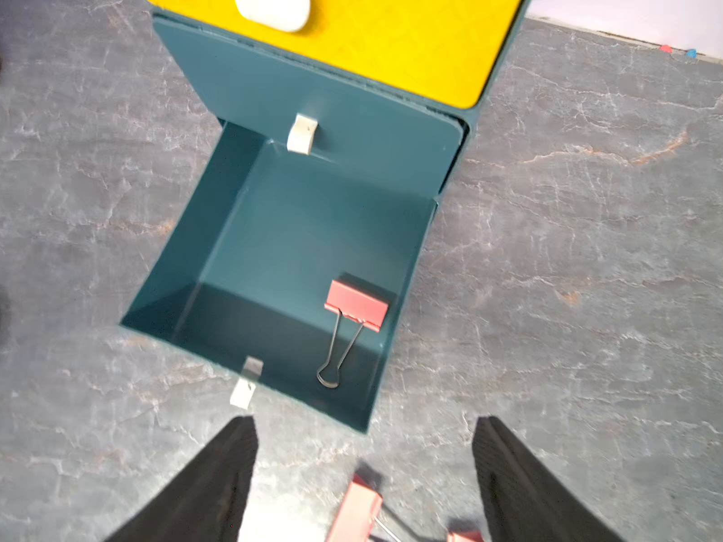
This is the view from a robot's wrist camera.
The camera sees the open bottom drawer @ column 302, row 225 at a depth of 0.292 m.
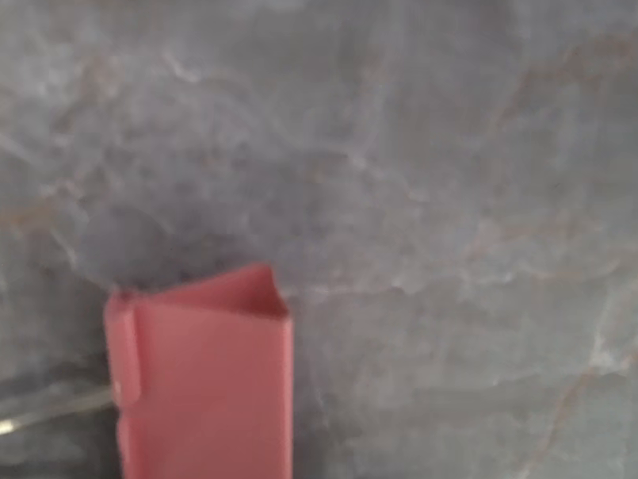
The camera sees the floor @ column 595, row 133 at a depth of 0.102 m.
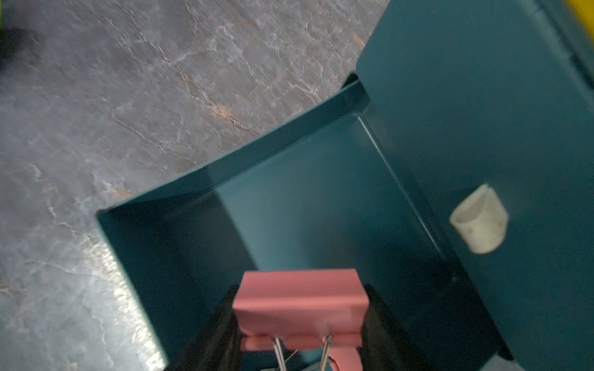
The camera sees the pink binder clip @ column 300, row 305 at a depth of 0.071 m.
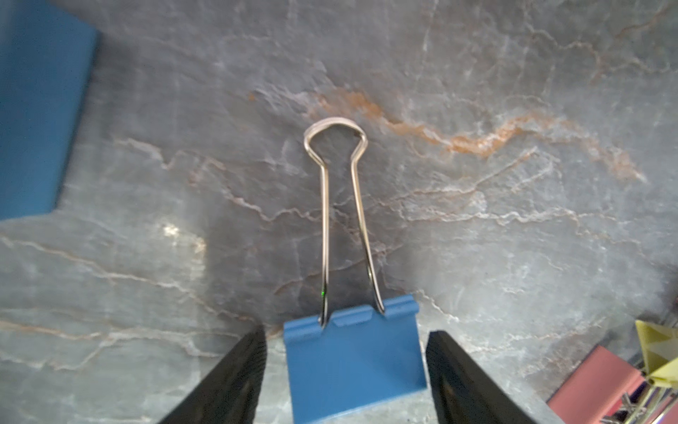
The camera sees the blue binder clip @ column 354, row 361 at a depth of 0.087 m.
